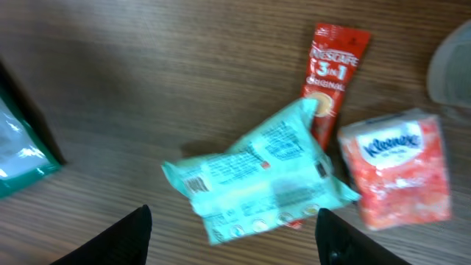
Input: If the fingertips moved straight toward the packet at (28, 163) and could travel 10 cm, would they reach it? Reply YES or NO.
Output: NO
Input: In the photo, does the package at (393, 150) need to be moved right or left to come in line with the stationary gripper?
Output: left
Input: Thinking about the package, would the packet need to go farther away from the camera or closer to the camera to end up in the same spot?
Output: closer
